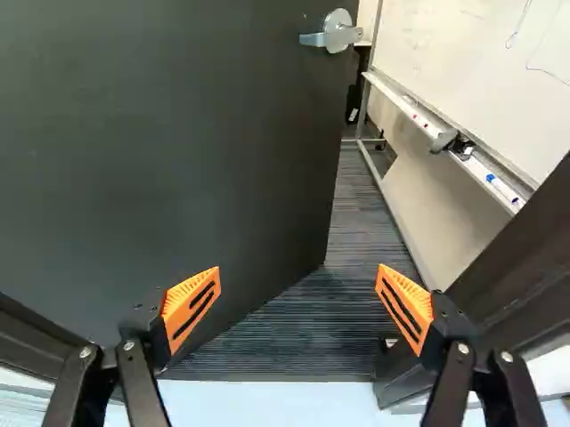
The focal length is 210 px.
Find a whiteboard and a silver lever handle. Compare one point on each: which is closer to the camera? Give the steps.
Whiteboard: pixel (485, 61), depth ~ 64.3 cm
Silver lever handle: pixel (339, 33), depth ~ 44.7 cm
Comparison: 44.7 < 64.3
Answer: silver lever handle
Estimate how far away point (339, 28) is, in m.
0.451
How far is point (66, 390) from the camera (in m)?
0.082
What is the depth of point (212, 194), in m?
0.526
